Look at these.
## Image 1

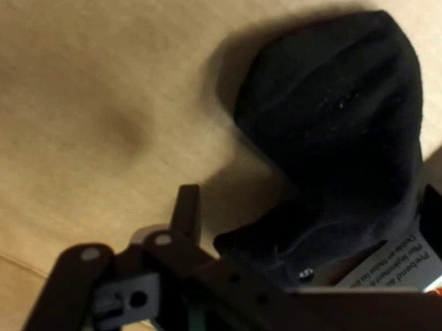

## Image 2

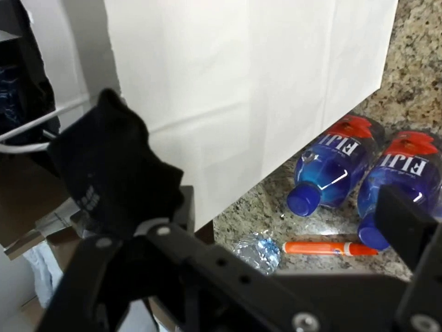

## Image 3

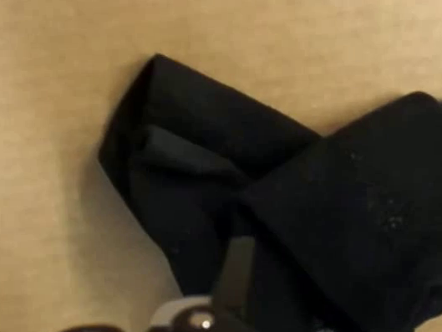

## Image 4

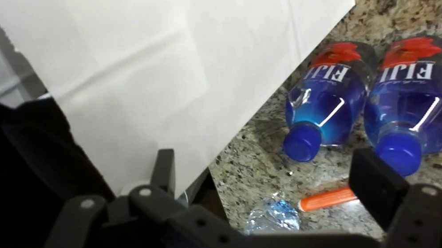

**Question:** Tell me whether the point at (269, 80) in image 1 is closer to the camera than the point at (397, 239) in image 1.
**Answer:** Yes.

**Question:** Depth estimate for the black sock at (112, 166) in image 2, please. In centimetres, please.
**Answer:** 14.3 cm.

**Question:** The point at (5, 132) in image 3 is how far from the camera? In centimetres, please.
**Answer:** 23.5 cm.

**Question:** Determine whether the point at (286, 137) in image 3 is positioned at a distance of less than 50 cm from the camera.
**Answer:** Yes.

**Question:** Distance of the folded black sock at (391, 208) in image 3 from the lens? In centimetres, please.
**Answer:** 20.2 cm.

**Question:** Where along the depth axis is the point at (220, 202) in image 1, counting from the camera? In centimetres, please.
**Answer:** 20.5 cm.

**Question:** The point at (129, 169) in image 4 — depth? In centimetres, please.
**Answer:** 15.5 cm.

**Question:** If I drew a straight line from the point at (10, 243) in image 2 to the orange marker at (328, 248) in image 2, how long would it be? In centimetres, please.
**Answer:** 305.6 cm.

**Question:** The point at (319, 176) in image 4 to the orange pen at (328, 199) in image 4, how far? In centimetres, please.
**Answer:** 2.8 cm.

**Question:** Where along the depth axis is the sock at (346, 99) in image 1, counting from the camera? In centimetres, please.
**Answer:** 16.5 cm.

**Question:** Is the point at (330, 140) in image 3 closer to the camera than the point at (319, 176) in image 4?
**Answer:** Yes.

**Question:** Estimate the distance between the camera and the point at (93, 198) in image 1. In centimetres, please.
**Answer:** 19.9 cm.

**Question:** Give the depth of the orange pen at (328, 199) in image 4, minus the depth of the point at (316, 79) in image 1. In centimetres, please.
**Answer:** 21.7 cm.

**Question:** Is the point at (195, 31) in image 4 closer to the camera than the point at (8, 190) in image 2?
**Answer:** Yes.

